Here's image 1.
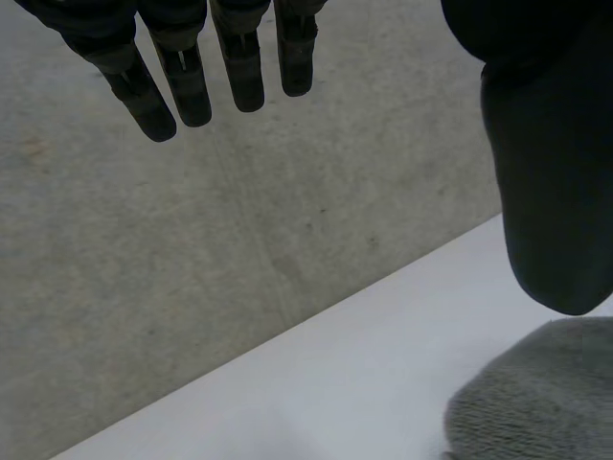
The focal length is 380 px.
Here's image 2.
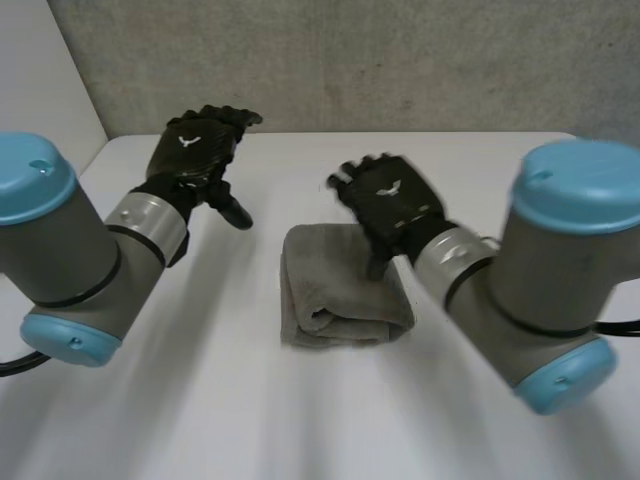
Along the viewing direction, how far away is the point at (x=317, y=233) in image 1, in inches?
27.0 in
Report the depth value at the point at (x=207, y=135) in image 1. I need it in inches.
24.1 in
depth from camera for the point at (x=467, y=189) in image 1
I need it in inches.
32.5 in
